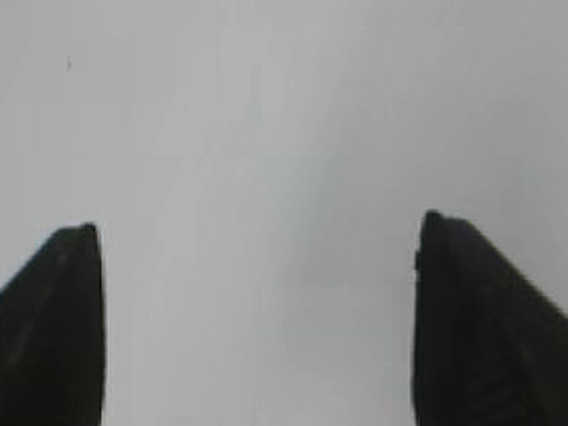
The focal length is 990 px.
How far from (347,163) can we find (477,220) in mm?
50

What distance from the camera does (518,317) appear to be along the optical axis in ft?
0.317

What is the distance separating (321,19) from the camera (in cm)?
37.9

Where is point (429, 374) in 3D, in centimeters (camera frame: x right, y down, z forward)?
(1.6, 1.8, 11.6)

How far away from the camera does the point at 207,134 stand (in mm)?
368

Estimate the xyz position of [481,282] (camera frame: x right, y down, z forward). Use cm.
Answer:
(2.0, 0.7, 10.3)

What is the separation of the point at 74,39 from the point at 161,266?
3.78 inches

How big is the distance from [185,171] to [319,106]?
56mm

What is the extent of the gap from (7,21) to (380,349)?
7.40 inches

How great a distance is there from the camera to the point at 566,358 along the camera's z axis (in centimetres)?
9.0

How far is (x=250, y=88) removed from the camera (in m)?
0.373

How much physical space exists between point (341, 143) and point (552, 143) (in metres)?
0.077

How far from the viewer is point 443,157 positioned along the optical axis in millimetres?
365

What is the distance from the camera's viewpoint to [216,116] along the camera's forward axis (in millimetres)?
370

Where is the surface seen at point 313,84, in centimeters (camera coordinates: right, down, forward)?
(1.1, -4.8, 37.3)

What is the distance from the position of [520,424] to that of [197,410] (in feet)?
0.883

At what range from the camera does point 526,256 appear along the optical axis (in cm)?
35.6

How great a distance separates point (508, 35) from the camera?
37.7cm
